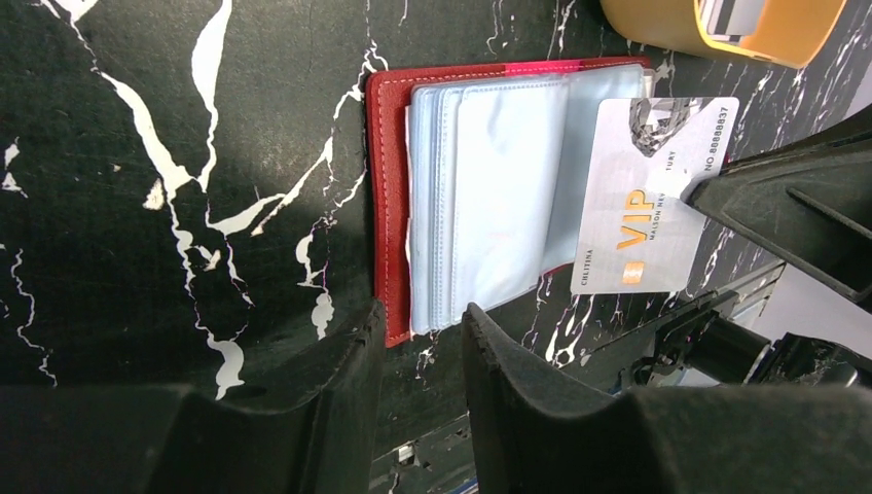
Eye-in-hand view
Is the open card holder at (494, 196) still farther away than 3 inches along the line the tool tip is pointing?
Answer:
no
to reach the open card holder at (494, 196) do the jaws go right?
Answer:
yes
